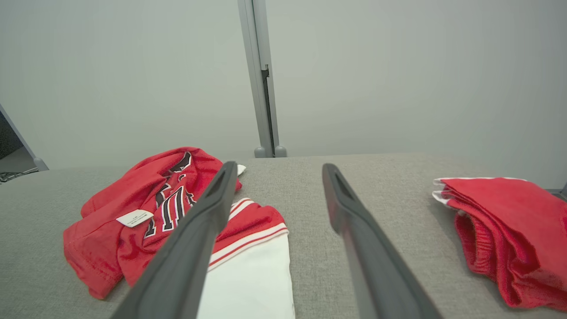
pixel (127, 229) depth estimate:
0.23m
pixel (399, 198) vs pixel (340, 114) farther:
pixel (340, 114)
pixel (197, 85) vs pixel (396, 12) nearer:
pixel (396, 12)
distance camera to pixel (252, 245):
0.24m
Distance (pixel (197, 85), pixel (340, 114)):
0.45m
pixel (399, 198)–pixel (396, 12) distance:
0.48m
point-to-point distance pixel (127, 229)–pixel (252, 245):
0.13m
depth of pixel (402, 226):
0.26m
